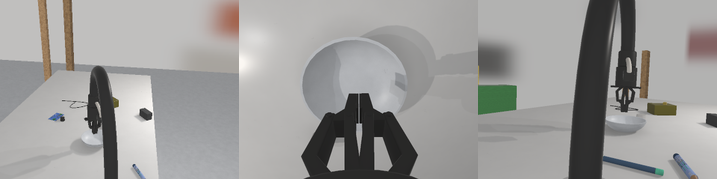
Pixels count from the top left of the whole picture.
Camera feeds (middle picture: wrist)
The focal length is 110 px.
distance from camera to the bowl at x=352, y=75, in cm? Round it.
about 17 cm
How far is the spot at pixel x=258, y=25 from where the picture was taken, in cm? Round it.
about 14 cm
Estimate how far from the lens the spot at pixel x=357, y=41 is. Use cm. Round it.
about 12 cm
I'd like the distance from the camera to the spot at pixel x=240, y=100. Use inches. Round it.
about 7 in
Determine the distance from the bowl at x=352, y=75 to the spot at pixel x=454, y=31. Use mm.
about 146 mm
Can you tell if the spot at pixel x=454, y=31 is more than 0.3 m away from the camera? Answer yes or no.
no
